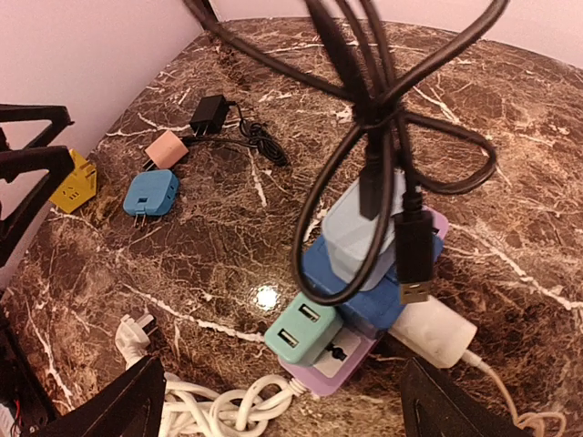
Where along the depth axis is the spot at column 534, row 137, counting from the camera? Approximately 25.4 cm.
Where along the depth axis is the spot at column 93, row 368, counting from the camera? Approximately 26.3 cm.
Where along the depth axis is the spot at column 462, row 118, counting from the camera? Approximately 29.0 cm.
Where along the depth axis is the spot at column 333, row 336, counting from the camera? Approximately 18.3 cm.
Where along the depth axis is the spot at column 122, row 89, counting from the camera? Approximately 52.1 cm.
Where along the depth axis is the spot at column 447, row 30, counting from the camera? Approximately 38.3 cm.
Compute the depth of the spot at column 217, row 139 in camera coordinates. Approximately 36.3 cm.
